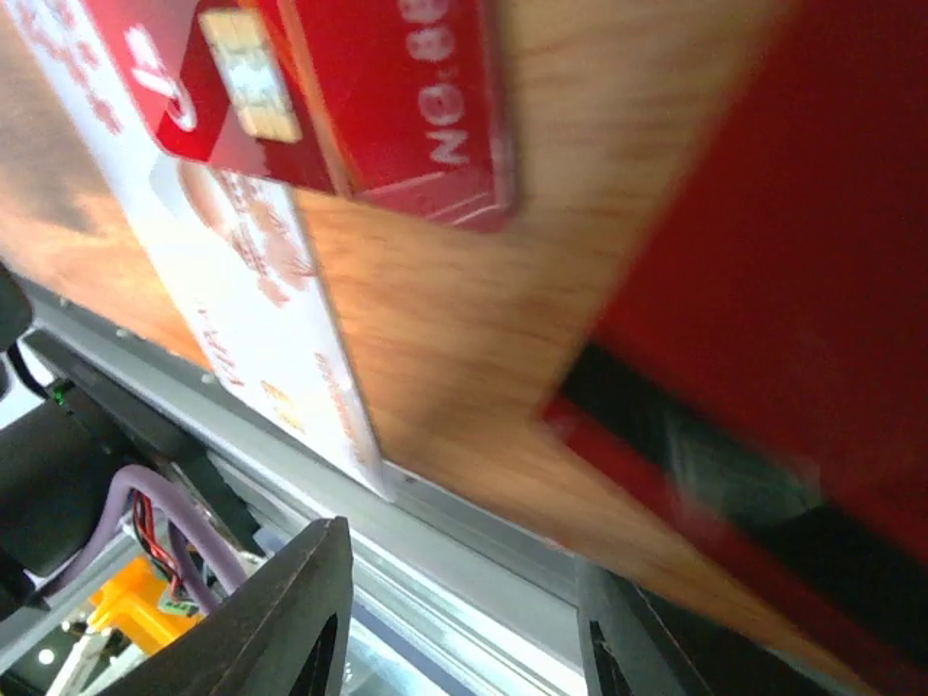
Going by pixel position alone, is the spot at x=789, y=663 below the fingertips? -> Yes.
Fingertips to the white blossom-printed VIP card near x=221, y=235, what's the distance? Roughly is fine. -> My estimate: 6 centimeters.
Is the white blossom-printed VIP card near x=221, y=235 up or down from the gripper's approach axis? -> It's up in the gripper's frame.
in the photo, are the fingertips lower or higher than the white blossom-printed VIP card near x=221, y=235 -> In the photo, the fingertips appear lower than the white blossom-printed VIP card near x=221, y=235.
